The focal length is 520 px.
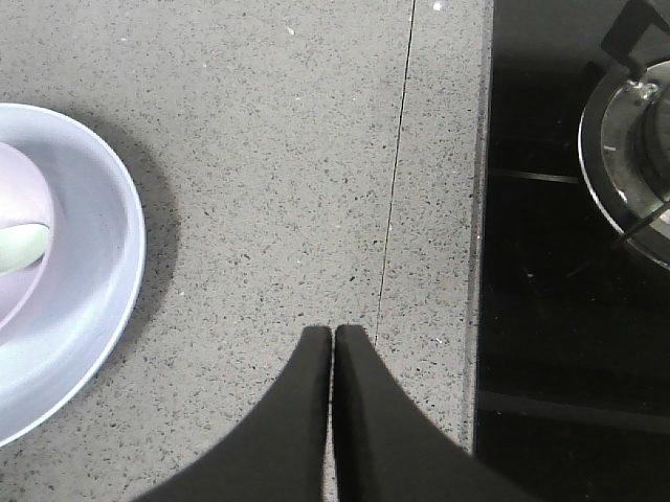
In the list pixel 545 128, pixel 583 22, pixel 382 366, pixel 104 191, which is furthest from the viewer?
pixel 583 22

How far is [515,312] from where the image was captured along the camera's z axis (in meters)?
0.313

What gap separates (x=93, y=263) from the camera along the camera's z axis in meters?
0.328

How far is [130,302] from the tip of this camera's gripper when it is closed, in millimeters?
212

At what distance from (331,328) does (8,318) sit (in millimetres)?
172

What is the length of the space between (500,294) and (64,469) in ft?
0.894

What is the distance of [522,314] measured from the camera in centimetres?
31.3

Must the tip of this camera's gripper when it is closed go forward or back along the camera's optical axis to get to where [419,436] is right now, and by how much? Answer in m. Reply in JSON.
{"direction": "back", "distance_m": 0.047}

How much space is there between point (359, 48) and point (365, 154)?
0.092m

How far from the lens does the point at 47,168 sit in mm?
346

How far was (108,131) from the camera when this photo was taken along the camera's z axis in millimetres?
374

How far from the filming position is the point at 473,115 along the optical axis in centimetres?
36.7

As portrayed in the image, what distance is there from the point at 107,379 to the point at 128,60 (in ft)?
0.778

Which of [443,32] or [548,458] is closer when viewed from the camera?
[548,458]

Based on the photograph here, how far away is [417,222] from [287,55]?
0.165 m

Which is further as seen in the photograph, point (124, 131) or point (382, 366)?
point (124, 131)

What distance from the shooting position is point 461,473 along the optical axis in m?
0.064

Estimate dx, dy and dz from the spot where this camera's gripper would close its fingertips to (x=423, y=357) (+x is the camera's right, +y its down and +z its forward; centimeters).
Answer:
(5.2, 4.3, 18.7)

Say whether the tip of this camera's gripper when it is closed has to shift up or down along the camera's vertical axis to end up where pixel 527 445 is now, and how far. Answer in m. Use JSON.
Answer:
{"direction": "down", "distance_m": 0.086}

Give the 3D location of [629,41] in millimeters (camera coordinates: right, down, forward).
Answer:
(196, -130, 347)

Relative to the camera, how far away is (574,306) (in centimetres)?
31.3

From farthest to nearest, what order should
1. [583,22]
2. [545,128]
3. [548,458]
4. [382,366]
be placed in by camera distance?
[583,22] > [545,128] > [548,458] > [382,366]

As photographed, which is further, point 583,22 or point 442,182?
point 583,22

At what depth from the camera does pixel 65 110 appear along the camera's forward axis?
0.381 meters

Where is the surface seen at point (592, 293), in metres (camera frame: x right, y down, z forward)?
(0.155, 0.036, 0.316)

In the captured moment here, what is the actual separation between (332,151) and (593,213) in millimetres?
176

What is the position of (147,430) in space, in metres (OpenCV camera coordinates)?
(-0.109, 0.113, 0.299)
